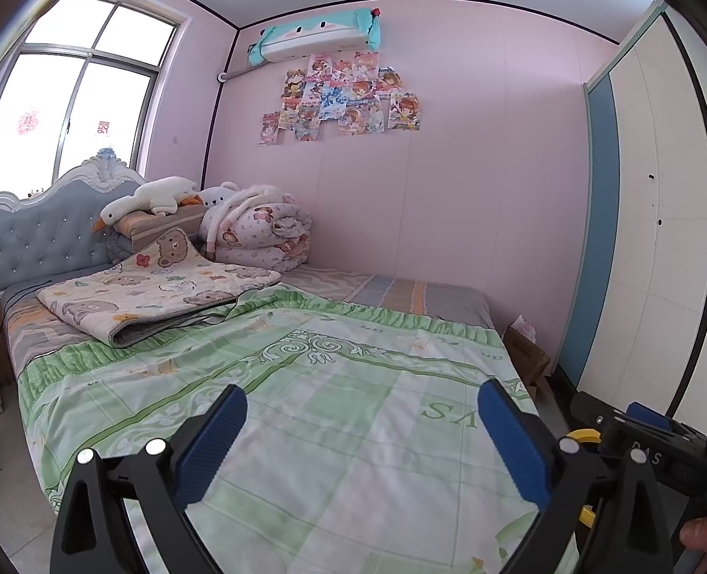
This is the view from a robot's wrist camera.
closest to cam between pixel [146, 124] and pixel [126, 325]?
Pixel [126, 325]
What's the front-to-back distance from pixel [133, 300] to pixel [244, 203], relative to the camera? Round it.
0.8 meters
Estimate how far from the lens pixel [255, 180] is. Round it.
2.1 meters
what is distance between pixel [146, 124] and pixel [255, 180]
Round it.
1.1 meters
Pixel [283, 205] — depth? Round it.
1.6 meters
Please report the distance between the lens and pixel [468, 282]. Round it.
1.7 meters
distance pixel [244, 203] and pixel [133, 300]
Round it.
0.9 meters
